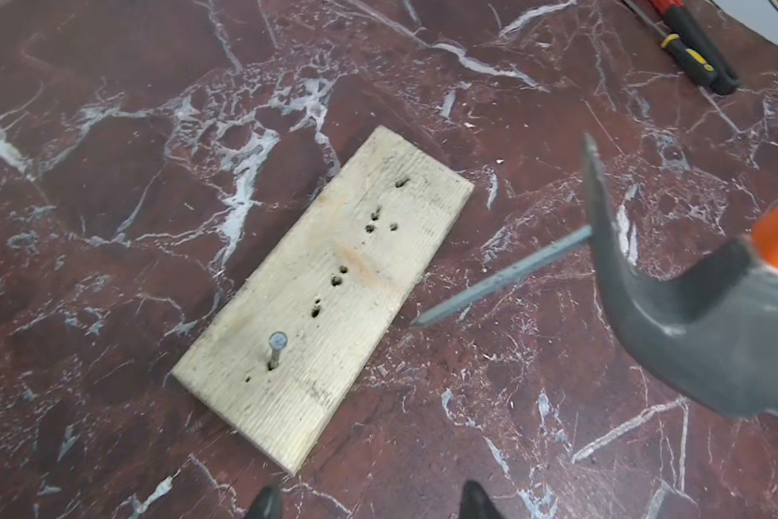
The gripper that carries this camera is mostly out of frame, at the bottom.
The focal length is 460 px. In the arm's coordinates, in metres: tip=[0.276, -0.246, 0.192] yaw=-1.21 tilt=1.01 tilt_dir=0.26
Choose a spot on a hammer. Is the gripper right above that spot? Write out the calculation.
Hammer: pixel (726, 329)
Going straight down, the gripper lands at: (320, 517)
Offset right in the picture ~ 0.086 m
Offset up in the picture ~ 0.034 m
Picture right, in the arm's axes = (cos(yaw), sin(yaw)) = (cos(-1.21), sin(-1.21)) = (0.353, -0.936)
Picture up, in the arm's axes = (-sin(yaw), cos(yaw)) = (0.936, 0.353)
Move = offset right * picture right + offset up * picture up = 0.086 * (0.353, -0.936) + 0.034 * (0.936, 0.353) = (0.062, -0.068) m
Target = tip + move = (0.276, -0.246) + (0.062, -0.068) = (0.338, -0.314) m
Distance to move = sqrt(0.062**2 + (-0.068)**2) = 0.092 m
Lined up (within 0.02 m)? 0.092 >= 0.02, so no
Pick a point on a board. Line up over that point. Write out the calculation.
Board: pixel (327, 291)
Going straight down, the gripper lands at: (320, 517)
Offset right in the picture ~ -0.004 m
Offset up in the picture ~ 0.106 m
Picture right, in the arm's axes = (cos(yaw), sin(yaw)) = (cos(-1.21), sin(-1.21)) = (0.353, -0.936)
Picture up, in the arm's axes = (-sin(yaw), cos(yaw)) = (0.936, 0.353)
Move = offset right * picture right + offset up * picture up = -0.004 * (0.353, -0.936) + 0.106 * (0.936, 0.353) = (0.098, 0.041) m
Target = tip + move = (0.276, -0.246) + (0.098, 0.041) = (0.374, -0.205) m
Distance to move = sqrt(0.098**2 + 0.041**2) = 0.106 m
Lined up before the move (within 0.02 m)? 0.106 >= 0.02, so no
